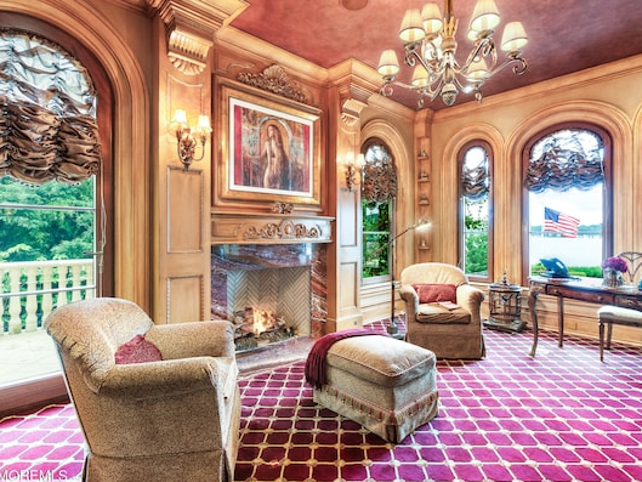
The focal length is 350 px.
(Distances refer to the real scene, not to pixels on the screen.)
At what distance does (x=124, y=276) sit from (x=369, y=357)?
7.24ft

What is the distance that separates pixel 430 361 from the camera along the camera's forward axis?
8.33 ft

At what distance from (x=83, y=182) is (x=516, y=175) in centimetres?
535

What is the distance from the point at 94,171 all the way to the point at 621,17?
5061 millimetres

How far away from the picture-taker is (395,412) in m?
2.27

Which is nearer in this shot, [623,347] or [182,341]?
[182,341]

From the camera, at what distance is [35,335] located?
9.72 feet

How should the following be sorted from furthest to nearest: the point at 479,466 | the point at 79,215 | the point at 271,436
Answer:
1. the point at 79,215
2. the point at 271,436
3. the point at 479,466

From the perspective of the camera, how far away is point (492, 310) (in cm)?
499

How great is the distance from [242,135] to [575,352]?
4.39 m

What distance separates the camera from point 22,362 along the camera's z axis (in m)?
2.92

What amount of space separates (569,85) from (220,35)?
4.47 m

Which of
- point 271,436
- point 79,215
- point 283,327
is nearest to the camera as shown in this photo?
point 271,436

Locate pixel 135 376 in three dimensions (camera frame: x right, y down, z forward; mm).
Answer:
(-812, 597, 1594)

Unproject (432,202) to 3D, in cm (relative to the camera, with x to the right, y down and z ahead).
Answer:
(194, -67, 602)

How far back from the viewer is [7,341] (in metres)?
2.85

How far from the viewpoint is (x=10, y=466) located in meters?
2.15

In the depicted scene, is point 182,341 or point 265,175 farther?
point 265,175

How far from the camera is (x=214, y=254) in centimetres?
357

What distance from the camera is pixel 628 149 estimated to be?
13.7ft

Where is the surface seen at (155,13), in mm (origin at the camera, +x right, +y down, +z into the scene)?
(-1454, -2012, 3192)

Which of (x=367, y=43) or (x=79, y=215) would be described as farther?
(x=367, y=43)

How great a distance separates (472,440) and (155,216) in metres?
3.01
